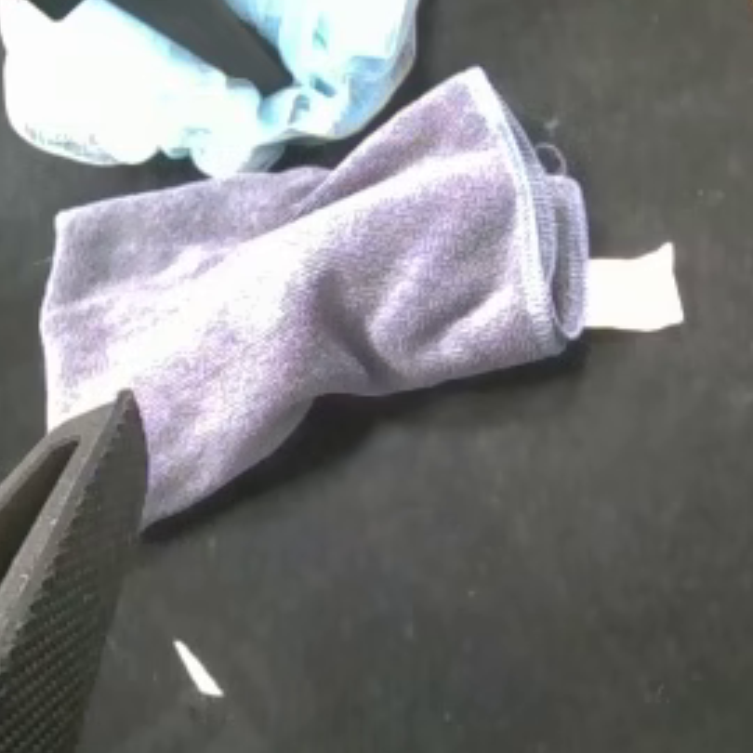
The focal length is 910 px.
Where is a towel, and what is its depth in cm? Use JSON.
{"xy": [330, 285], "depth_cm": 25.2}
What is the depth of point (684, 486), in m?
0.24
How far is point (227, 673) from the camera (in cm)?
25.5
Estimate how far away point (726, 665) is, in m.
0.22
